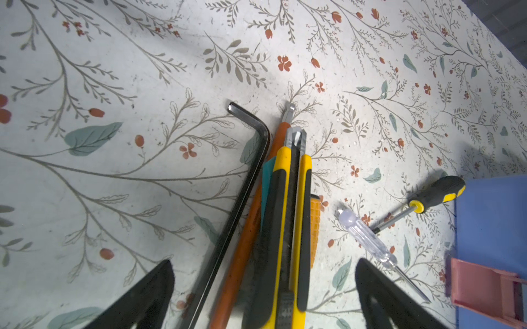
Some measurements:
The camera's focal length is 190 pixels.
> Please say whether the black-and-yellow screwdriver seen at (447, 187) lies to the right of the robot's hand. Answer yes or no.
yes
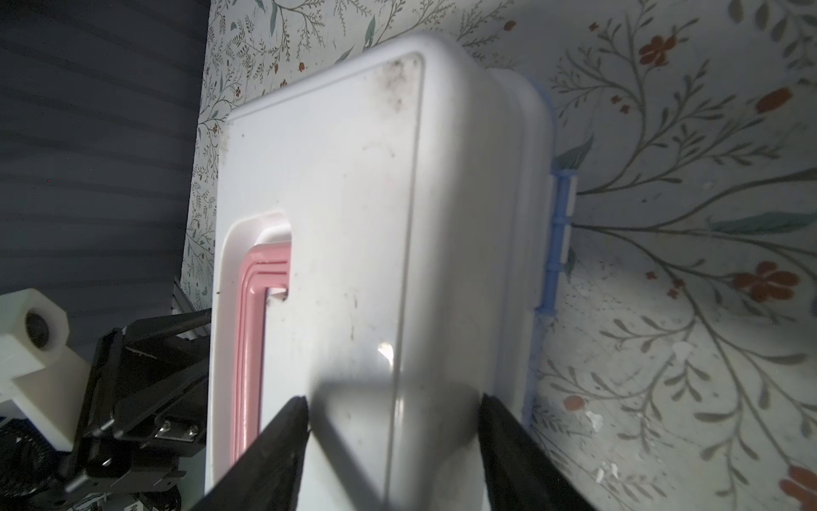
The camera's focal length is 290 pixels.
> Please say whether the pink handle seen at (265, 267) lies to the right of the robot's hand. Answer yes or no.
no
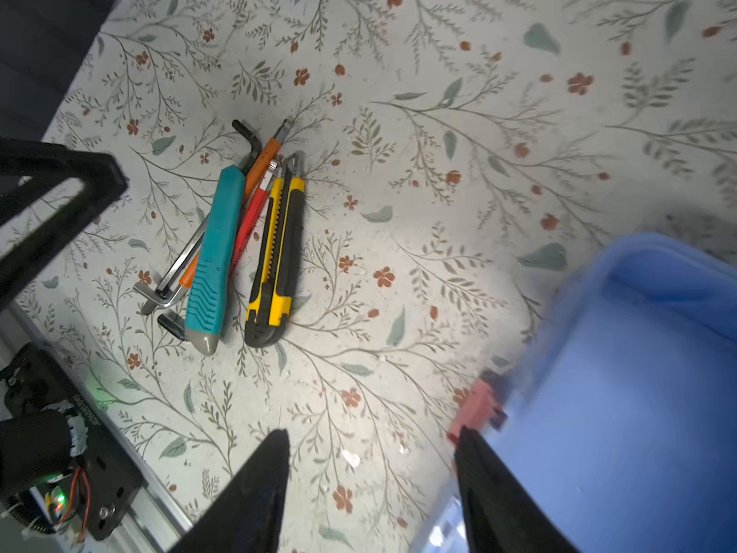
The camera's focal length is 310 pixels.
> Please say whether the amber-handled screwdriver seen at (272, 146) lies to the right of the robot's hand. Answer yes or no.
no
